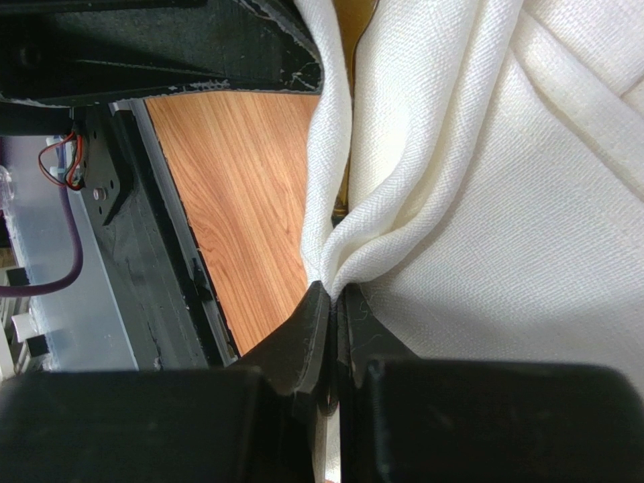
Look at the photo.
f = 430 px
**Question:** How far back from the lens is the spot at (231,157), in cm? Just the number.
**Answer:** 20.6

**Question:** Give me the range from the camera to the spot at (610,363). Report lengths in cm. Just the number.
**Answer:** 9.8

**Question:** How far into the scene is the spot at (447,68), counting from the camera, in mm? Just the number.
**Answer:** 104

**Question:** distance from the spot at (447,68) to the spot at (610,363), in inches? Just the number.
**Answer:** 3.1

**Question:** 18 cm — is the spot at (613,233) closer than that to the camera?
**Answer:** yes

